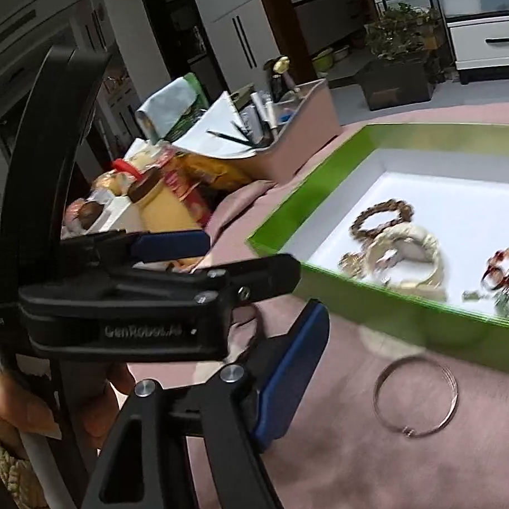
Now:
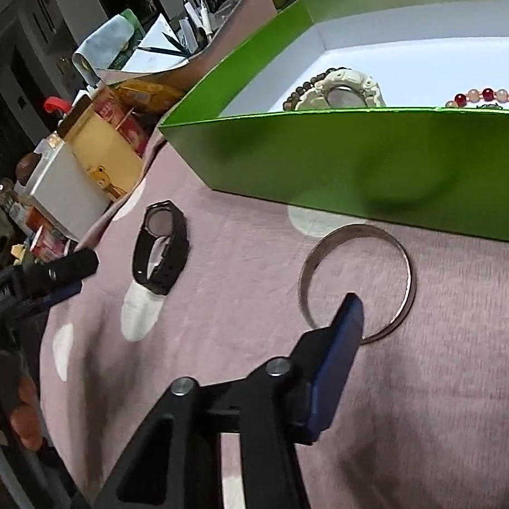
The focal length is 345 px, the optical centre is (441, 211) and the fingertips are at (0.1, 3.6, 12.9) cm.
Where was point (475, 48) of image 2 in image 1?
out of view
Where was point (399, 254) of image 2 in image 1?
[447, 379]
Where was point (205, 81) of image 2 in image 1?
[279, 208]
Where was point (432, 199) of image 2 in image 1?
[472, 344]
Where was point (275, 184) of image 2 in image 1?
[349, 310]
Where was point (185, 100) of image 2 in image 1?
[262, 223]
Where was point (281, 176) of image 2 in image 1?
[354, 305]
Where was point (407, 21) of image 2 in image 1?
[457, 163]
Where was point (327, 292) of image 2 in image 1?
[392, 400]
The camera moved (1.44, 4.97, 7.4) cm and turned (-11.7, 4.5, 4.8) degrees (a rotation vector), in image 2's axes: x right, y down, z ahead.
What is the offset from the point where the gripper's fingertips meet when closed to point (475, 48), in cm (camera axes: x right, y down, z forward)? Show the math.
Match in image 1: out of view, so can't triangulate
Depth ~ 26.8 cm
Right of the camera ~ 2.8 cm
Down from the camera ~ -13.8 cm
From the fingertips = (right, down, depth) - fingertips = (2.8, -13.8, 26.8) - (0.1, 3.6, 12.9) = (2.7, -17.4, 13.9) cm
Would closing now pinch that exact spot? no
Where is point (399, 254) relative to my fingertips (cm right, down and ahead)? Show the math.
Match in image 1: (447, 379)
Lens distortion: too large to triangulate
Depth ~ 16.6 cm
Right of the camera = (x - centre x) * depth / focal length = (399 - 441) * 16.6 / 345 = -2.0 cm
Down from the camera = (y - centre y) * depth / focal length = (254 - 211) * 16.6 / 345 = 2.1 cm
From the fingertips = (right, down, depth) - fingertips = (-2.0, 2.1, 16.6) - (0.1, 3.6, 12.9) = (-2.1, -1.5, 3.7) cm
Would closing now pinch that exact spot? no
